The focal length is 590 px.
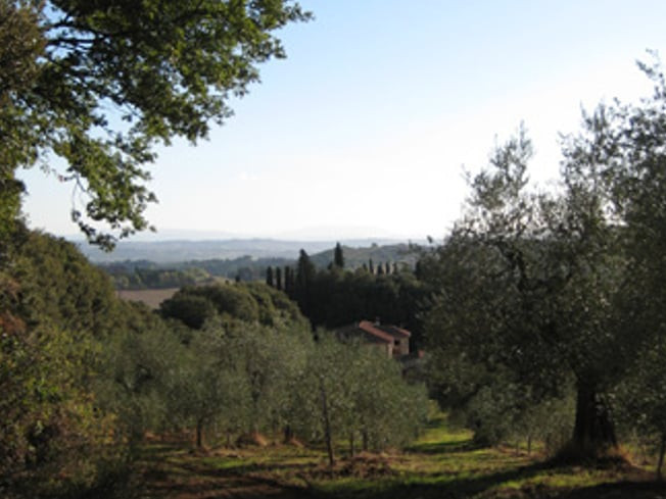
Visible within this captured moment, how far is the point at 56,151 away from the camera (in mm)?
10594

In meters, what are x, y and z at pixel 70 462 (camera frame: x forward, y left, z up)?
(11.22, 4.94, -4.03)

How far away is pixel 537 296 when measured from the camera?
1649cm

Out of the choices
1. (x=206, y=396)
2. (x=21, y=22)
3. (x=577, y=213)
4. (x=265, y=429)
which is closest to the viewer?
(x=21, y=22)

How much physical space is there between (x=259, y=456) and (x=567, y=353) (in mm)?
16519

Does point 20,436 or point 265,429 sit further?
point 265,429

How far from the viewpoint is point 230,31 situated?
10546 millimetres

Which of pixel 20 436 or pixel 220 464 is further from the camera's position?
pixel 220 464

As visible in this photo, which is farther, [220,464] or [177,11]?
[220,464]

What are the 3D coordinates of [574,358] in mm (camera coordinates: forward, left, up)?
(15770, -6449, -2917)

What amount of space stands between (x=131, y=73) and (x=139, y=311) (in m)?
67.1

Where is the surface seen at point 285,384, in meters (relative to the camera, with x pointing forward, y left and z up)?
(33.49, 2.68, -7.61)

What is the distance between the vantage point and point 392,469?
20.7 meters

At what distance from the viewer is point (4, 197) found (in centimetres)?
1008

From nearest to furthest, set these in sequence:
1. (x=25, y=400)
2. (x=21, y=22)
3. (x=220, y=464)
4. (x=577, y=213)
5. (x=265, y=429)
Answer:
(x=21, y=22), (x=25, y=400), (x=577, y=213), (x=220, y=464), (x=265, y=429)

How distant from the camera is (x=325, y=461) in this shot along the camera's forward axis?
24.7 meters

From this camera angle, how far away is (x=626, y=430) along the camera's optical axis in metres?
14.5

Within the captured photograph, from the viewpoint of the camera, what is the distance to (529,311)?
53.7 ft

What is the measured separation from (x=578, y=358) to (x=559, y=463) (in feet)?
12.3

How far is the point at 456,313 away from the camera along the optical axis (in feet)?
56.8

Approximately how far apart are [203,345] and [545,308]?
27729 millimetres

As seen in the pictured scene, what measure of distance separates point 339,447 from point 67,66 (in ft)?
88.9

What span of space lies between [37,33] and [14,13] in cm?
47
